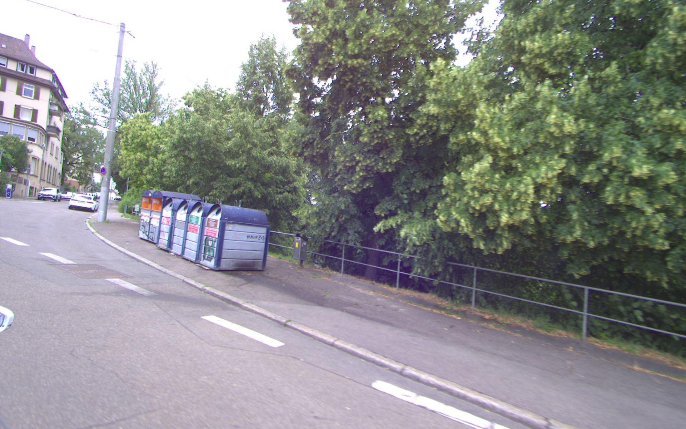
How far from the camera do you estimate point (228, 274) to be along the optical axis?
895 centimetres

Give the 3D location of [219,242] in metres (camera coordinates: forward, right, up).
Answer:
(9.05, -3.20, -0.47)

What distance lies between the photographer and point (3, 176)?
116 feet

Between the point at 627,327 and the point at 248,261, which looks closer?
the point at 627,327

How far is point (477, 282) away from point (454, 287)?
0.53m

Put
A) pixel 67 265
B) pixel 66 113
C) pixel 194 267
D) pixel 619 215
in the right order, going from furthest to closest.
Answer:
pixel 66 113 → pixel 194 267 → pixel 67 265 → pixel 619 215

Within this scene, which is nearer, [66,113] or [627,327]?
[627,327]

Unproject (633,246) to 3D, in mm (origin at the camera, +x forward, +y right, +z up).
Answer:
(5802, 4757, -352)

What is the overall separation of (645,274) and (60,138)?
81.7 m

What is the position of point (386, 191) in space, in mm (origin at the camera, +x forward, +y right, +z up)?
(9747, 1157, 866)

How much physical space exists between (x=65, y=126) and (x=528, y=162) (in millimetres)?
89741

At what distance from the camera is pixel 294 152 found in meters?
11.5

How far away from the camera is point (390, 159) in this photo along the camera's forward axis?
873 cm

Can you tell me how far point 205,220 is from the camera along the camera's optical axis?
965cm

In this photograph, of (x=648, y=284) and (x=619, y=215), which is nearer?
(x=619, y=215)

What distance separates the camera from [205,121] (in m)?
15.5

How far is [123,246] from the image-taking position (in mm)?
11983

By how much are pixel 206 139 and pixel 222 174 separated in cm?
178

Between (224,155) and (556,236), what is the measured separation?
1325 cm

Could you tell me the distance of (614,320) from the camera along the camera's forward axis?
669cm

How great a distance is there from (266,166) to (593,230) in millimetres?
12279

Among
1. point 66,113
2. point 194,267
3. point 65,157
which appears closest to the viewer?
point 194,267

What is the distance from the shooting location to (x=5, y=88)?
49.3 m
